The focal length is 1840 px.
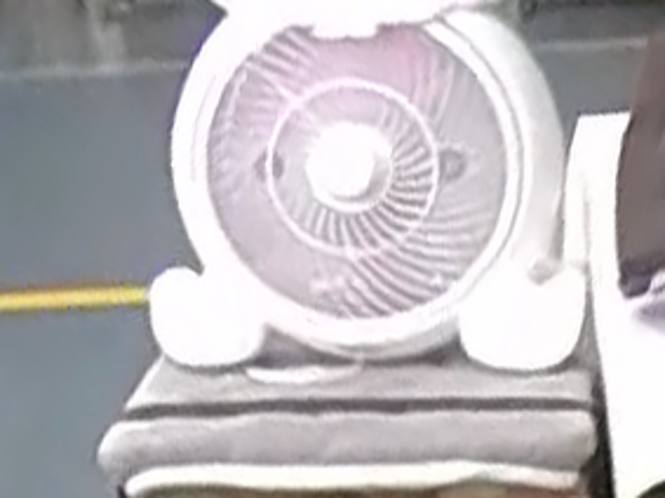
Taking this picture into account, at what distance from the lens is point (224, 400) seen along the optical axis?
3.498 feet

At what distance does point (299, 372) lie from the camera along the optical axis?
1.093m

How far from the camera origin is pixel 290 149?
1.084m

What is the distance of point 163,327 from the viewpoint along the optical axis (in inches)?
44.28

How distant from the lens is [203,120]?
1.110m

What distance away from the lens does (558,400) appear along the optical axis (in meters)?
1.035

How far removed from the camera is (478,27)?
1.034 m

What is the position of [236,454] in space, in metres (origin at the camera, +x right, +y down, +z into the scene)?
(-0.052, 0.111, 0.999)

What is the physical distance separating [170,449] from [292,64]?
0.773ft

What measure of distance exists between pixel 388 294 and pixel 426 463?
132 millimetres

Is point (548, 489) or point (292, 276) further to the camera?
point (292, 276)

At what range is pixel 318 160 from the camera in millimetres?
1074

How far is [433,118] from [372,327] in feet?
0.445

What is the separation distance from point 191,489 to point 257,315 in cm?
13.7

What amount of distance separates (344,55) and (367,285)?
0.447 feet

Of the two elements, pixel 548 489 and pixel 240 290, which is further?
pixel 240 290

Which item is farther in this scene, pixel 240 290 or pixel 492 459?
pixel 240 290

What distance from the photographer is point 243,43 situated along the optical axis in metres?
1.104

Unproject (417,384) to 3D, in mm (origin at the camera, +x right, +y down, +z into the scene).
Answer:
(50, 80, 1089)

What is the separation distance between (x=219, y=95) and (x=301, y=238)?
0.100m

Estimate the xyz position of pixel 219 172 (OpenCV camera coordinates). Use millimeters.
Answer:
(-67, -46, 1112)
